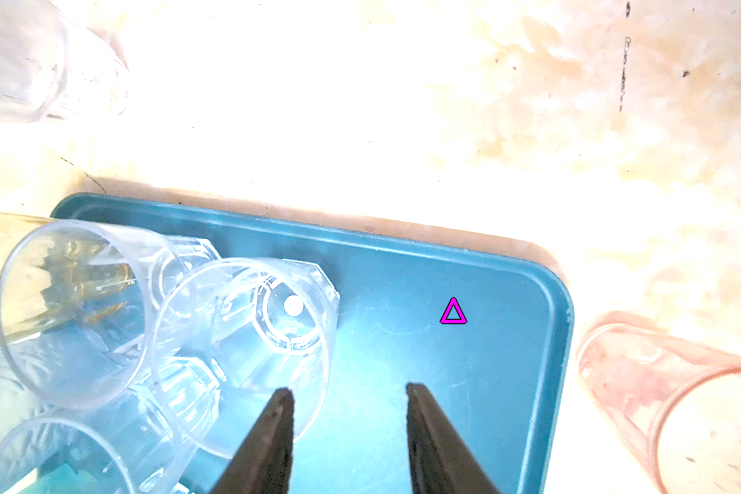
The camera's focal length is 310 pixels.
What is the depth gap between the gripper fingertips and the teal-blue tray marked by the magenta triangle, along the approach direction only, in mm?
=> 110 millimeters
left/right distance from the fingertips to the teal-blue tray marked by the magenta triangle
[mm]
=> right: 72 millimeters
